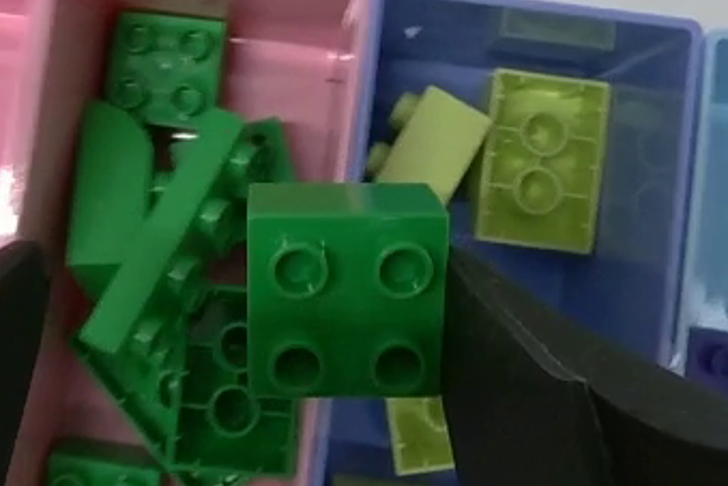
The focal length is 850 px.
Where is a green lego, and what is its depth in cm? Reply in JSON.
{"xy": [344, 259], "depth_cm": 13.1}
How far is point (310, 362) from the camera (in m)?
0.136
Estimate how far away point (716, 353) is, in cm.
23.5
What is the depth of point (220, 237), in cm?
20.6
